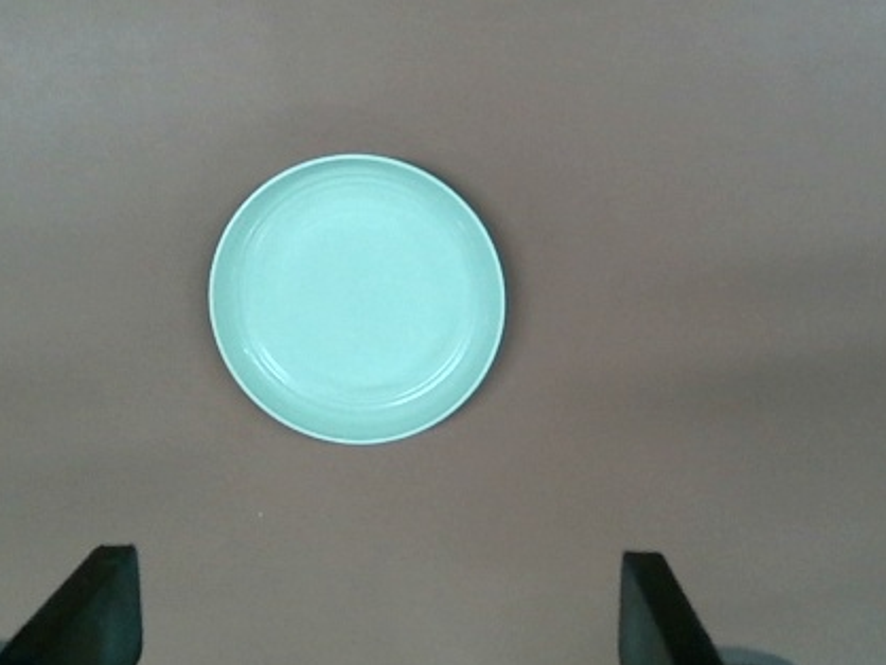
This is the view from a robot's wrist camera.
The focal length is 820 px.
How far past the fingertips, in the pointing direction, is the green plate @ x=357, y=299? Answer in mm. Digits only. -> 408
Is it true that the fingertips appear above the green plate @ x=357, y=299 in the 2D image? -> no
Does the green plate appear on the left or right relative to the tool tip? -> left
